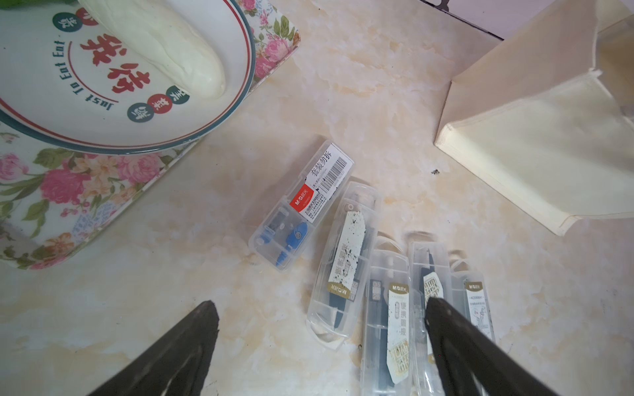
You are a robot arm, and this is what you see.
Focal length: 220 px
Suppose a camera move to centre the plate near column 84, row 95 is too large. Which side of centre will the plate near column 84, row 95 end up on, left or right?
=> Right
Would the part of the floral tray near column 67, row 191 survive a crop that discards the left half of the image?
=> No
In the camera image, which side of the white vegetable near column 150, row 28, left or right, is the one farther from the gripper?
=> Left
